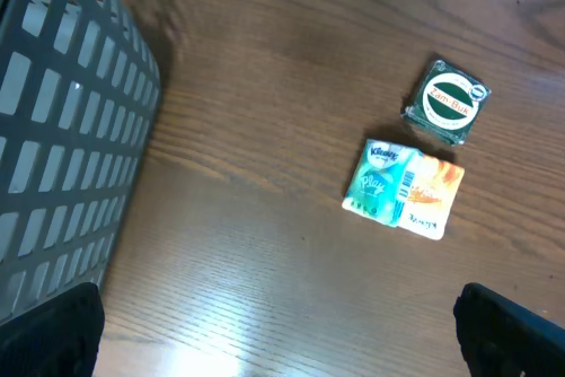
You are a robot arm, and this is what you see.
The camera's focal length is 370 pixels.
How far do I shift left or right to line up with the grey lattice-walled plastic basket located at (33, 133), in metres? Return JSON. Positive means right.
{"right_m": -0.120}

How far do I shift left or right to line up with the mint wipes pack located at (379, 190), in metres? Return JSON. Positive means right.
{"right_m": 0.096}

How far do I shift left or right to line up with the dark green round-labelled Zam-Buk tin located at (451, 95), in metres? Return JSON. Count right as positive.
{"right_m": 0.173}

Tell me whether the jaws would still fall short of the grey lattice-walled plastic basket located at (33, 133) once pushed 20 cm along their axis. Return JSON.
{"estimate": false}

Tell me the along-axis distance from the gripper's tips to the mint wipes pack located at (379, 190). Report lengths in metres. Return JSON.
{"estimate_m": 0.229}

